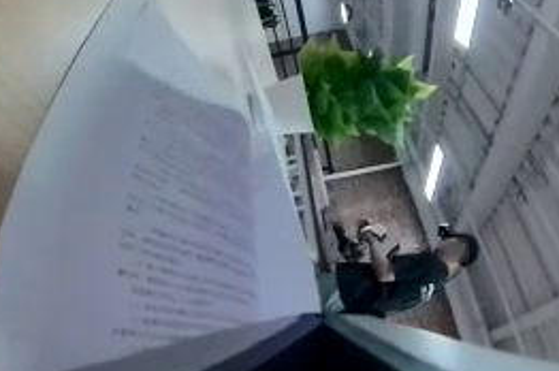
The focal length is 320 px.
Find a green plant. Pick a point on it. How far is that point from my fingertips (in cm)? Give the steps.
Where the fingertips would meet: at (347, 305), depth ≈ 11.0 cm
Green plant: at (357, 90), depth ≈ 52.1 cm
Forward = object depth - fingertip depth = 52.1 - 11.0 = 41.1 cm
Right of the fingertips ≈ 4.5 cm
Down from the fingertips ≈ -16.3 cm
Total distance = sqrt(forward^2 + right^2 + down^2) = sqrt(41.1^2 + 4.5^2 + (-16.3)^2) = 44.4 cm
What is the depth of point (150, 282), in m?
0.135
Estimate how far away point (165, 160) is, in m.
0.177
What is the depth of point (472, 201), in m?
3.787
